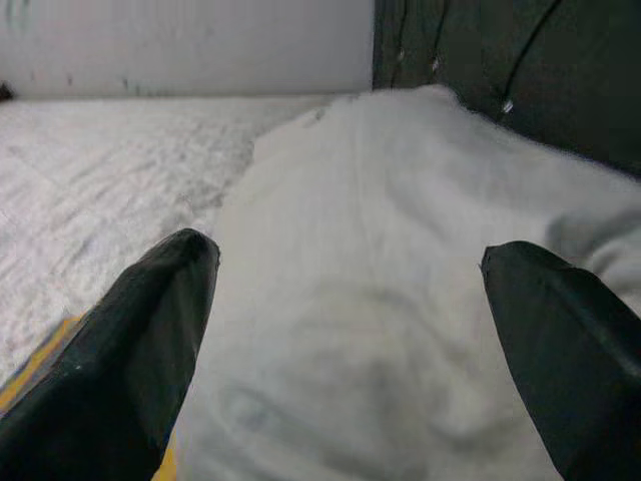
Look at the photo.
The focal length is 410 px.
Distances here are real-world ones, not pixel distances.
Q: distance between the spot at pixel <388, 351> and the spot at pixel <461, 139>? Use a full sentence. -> Taking depth into account, the spot at pixel <388, 351> and the spot at pixel <461, 139> are 17.7 centimeters apart.
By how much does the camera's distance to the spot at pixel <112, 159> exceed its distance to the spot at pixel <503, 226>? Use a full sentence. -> With the spot at pixel <503, 226> set to zero depth, the spot at pixel <112, 159> sits at 65.0 centimeters.
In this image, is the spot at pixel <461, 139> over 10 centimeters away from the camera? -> Yes.
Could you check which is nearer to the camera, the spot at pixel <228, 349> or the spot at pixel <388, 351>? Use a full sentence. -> Looking at the spot at pixel <228, 349> and the spot at pixel <388, 351>, the camera sits closer to the spot at pixel <388, 351>.
